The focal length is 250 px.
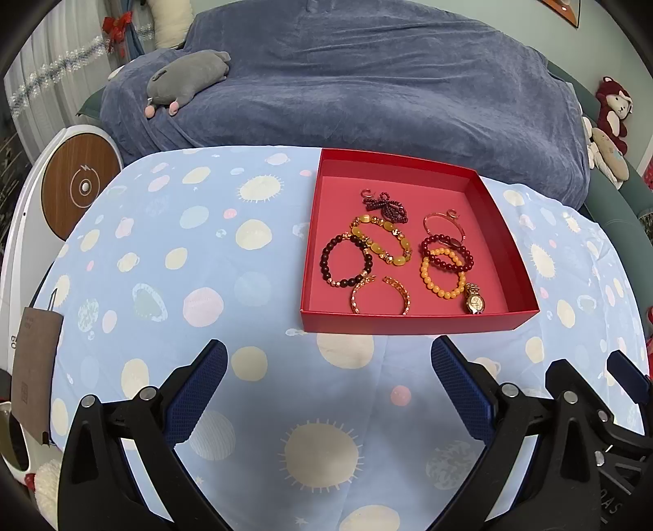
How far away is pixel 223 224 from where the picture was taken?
0.998ft

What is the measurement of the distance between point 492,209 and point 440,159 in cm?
57.3

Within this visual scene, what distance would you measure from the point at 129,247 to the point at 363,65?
1098 mm

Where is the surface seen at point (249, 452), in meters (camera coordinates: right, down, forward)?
(-0.065, 0.156, 0.160)

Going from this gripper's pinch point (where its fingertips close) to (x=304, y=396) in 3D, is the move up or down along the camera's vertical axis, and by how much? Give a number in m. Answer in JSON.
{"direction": "down", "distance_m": 0.076}

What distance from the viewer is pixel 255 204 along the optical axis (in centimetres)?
32.7

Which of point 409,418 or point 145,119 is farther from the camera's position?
point 145,119

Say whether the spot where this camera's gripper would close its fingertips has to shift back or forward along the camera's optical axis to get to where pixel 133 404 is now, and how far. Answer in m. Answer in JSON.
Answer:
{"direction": "back", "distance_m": 0.082}

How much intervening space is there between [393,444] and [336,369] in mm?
86

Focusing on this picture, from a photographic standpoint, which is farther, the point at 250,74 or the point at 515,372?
the point at 250,74

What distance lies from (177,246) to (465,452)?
39.5 centimetres

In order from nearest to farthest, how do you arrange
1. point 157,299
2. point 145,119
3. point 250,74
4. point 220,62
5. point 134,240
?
1. point 157,299
2. point 134,240
3. point 145,119
4. point 220,62
5. point 250,74

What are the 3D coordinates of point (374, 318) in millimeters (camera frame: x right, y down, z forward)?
(37, 41, 191)

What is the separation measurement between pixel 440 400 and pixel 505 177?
3.010 feet

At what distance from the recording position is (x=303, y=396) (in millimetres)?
193

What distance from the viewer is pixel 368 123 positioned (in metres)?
0.710

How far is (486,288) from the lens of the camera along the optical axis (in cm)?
25.7

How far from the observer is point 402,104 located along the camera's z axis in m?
0.701

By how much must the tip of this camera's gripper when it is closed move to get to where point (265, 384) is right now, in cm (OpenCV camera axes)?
(-5.4, 6.9, 6.7)

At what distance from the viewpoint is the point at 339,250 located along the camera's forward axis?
281 mm

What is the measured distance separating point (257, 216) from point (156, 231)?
0.509 ft

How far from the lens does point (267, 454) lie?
0.529ft

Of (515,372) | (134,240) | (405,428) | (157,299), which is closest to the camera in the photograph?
(405,428)

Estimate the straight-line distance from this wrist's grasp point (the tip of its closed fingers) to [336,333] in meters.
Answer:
0.100

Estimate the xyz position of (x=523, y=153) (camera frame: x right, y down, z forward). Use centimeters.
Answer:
(74.9, -42.8, 66.9)

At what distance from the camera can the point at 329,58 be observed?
2.730ft

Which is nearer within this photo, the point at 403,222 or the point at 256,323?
the point at 256,323
